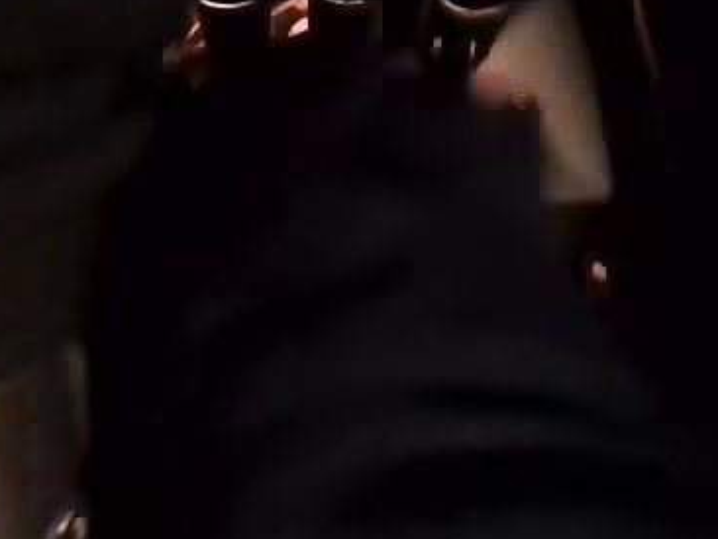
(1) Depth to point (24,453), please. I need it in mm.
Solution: Approximately 74 millimetres.
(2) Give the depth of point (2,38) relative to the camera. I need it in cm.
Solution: Approximately 4.9 centimetres.
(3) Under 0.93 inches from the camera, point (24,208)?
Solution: No.
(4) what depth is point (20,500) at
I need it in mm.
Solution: Approximately 76 millimetres.
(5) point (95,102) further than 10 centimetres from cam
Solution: No.
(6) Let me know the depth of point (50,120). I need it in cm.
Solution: Approximately 5.5 centimetres.
